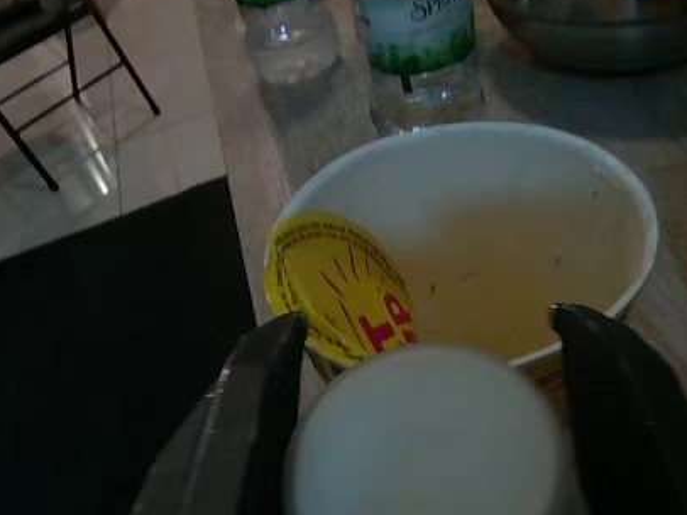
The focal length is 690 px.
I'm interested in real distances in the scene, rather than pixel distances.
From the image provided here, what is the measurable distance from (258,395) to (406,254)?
0.14 m

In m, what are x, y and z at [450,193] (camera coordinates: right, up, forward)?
(0.033, 0.019, 0.207)

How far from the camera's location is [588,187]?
0.18 m

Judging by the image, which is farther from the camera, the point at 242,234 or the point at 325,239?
the point at 242,234

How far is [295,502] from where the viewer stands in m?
0.08

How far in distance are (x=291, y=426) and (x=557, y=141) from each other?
4.86 inches

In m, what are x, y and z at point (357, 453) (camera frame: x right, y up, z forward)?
(0.002, -0.023, 0.083)

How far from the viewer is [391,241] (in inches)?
8.31

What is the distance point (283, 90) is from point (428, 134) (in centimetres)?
28.4

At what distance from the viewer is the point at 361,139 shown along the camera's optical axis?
396 millimetres

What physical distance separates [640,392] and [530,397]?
1.3 cm

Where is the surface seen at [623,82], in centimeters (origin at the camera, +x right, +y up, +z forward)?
(15.9, 9.9, 37.6)

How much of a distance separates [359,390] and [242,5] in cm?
40.1

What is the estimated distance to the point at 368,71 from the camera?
0.45 m

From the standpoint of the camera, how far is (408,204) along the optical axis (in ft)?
0.68

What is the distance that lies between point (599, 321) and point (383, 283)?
11.0 cm

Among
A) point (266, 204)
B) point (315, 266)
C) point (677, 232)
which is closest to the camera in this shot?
point (315, 266)

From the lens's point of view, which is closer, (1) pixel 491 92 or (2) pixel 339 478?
(2) pixel 339 478

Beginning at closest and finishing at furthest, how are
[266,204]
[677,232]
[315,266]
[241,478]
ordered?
[241,478]
[315,266]
[677,232]
[266,204]

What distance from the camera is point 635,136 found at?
0.34 meters

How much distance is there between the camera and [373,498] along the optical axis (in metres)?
0.08

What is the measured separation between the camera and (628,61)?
36.1 centimetres
